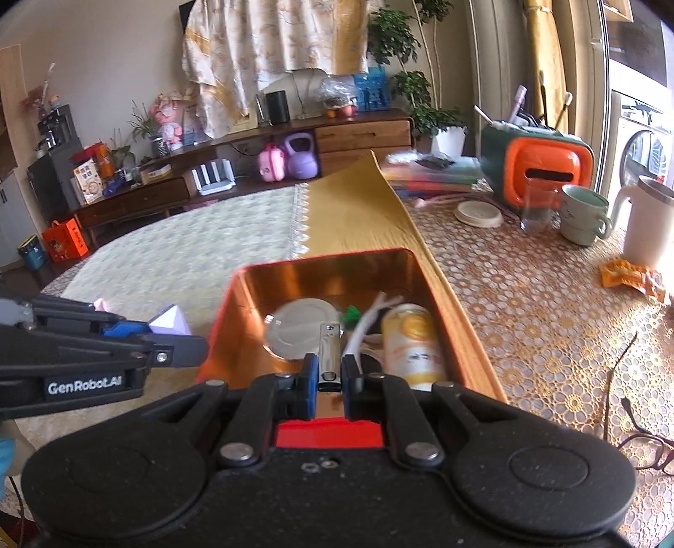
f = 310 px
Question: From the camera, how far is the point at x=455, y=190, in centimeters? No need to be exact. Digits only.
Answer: 53

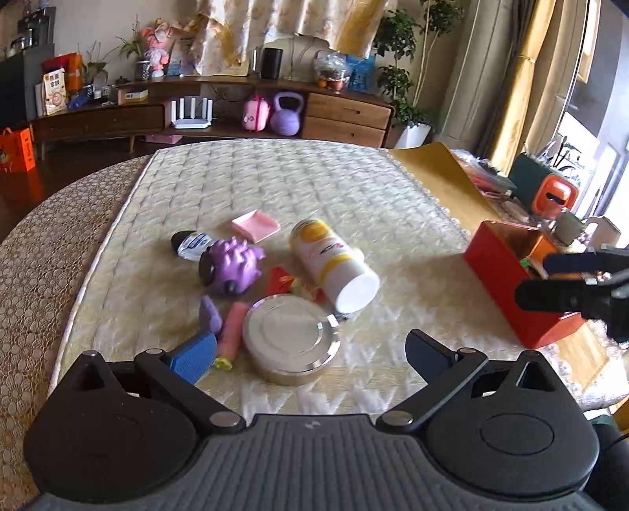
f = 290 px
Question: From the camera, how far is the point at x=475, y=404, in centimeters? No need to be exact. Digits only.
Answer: 6

